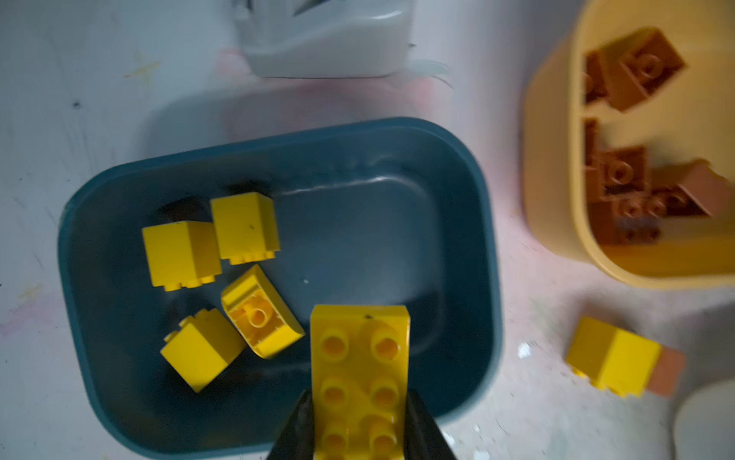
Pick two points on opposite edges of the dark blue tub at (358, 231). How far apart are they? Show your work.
True size ~ 24.3 cm
Edge pixels: (71, 324), (495, 257)
Apparent size = sqrt((495 - 71)**2 + (324 - 257)**2) = 429 px
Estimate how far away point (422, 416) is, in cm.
7.6
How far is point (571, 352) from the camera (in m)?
0.208
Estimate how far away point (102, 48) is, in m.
0.197
